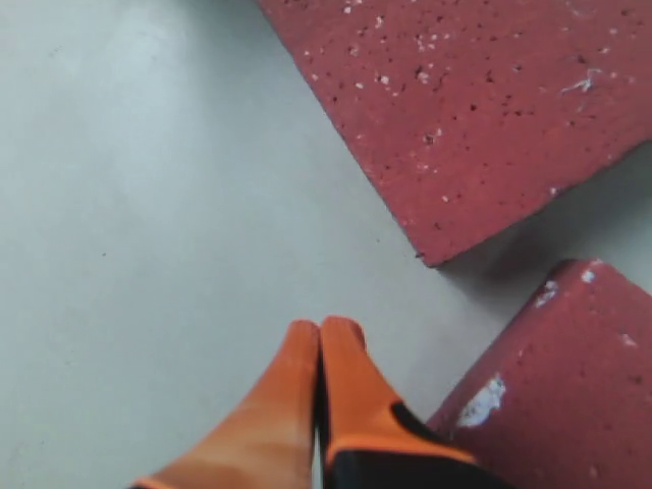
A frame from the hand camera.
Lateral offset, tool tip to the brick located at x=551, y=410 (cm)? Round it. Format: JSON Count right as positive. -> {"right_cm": 6}
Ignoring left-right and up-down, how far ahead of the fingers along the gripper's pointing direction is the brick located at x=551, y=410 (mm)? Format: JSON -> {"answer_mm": 9}
